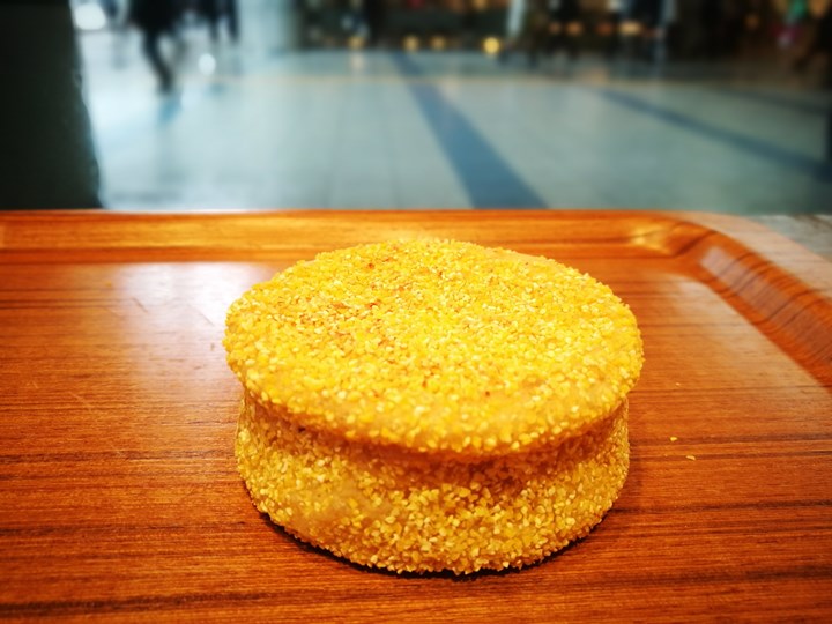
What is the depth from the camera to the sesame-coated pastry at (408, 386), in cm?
15.1
